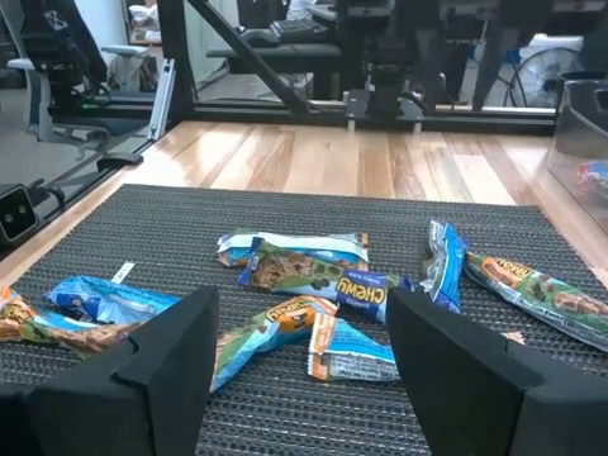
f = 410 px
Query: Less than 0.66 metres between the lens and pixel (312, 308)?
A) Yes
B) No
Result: A) Yes
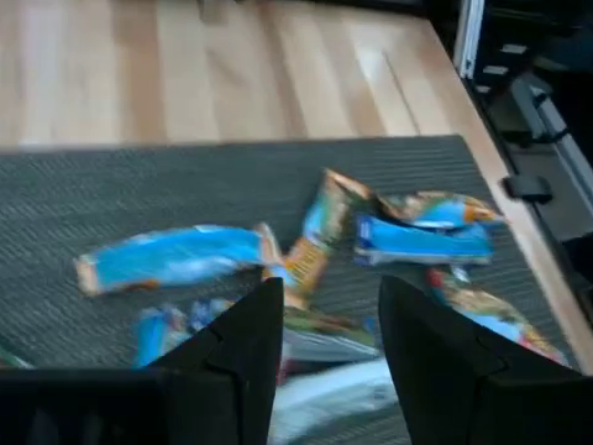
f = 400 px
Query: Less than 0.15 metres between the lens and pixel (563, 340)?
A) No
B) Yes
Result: A) No
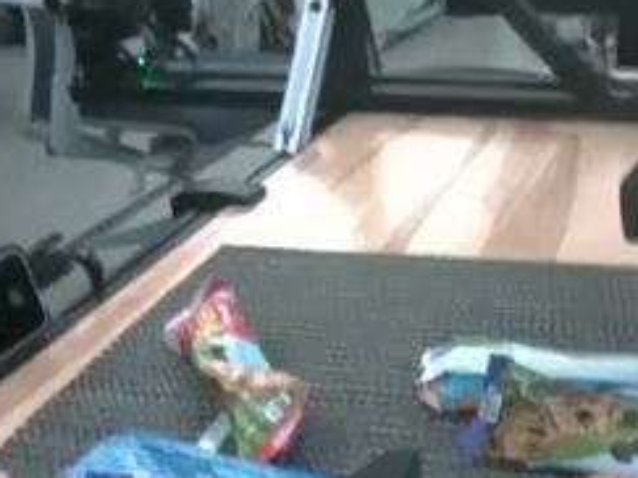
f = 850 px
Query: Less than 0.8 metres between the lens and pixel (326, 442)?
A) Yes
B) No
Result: A) Yes
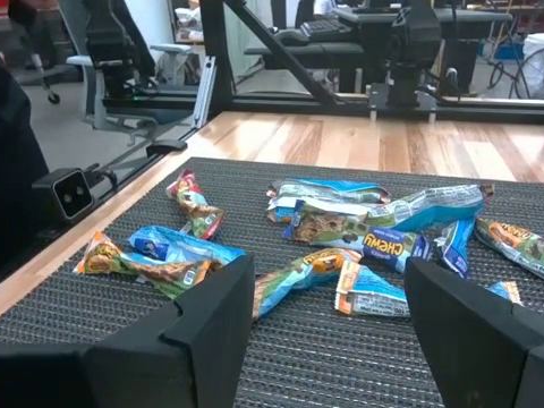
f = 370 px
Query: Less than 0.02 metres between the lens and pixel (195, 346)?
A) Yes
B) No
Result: B) No
